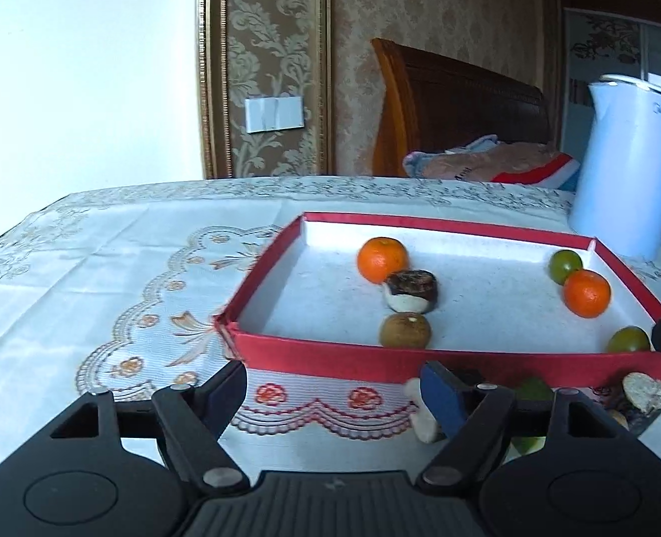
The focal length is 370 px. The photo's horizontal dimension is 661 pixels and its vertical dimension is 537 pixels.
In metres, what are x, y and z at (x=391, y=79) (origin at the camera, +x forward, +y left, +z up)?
(1.120, -0.201, 0.626)

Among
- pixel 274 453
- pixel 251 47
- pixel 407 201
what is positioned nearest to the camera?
pixel 274 453

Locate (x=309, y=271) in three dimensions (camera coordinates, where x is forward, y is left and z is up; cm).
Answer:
(32.7, 1.8, -0.2)

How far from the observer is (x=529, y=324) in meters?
0.252

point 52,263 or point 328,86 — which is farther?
point 328,86

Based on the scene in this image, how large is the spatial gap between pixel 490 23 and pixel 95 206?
80.94 inches

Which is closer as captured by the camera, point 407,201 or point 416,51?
point 407,201

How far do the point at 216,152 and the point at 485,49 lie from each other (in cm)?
160.1

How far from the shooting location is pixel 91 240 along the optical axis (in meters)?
0.406

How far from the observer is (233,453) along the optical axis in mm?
163

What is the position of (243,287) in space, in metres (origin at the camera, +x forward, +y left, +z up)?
(0.242, 0.057, -0.012)

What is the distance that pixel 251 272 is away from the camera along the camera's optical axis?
0.851 feet

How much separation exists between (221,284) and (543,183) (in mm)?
1373

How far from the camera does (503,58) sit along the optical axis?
1773mm

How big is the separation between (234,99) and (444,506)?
947 mm

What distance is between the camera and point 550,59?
2.213m

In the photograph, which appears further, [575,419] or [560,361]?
[560,361]

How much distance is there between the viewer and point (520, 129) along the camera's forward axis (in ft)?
6.231

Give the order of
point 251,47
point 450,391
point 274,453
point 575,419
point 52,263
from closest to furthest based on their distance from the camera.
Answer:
1. point 575,419
2. point 450,391
3. point 274,453
4. point 52,263
5. point 251,47

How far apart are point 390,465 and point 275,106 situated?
93.8 cm

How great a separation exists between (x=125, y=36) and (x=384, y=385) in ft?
2.922

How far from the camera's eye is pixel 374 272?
296 mm

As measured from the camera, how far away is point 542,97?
2.220m
